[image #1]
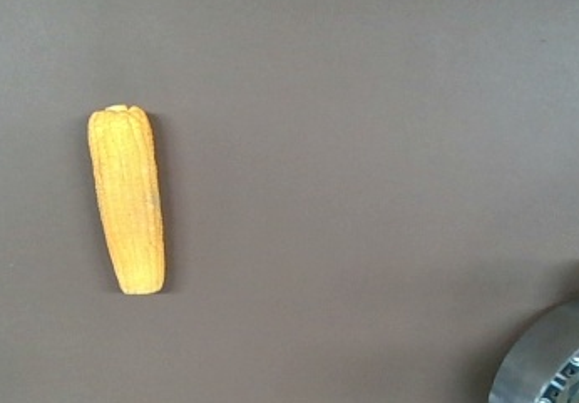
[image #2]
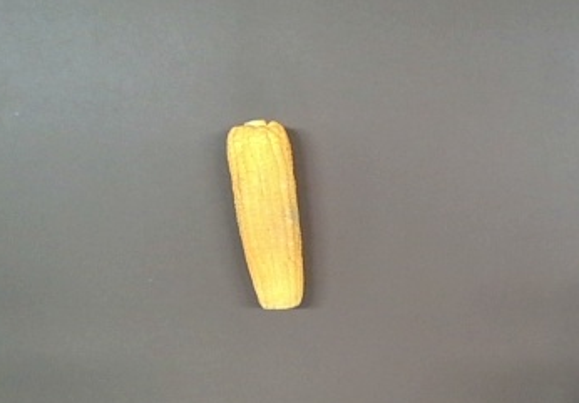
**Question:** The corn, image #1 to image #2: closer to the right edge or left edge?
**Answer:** Right edge

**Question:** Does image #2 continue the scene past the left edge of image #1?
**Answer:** Yes

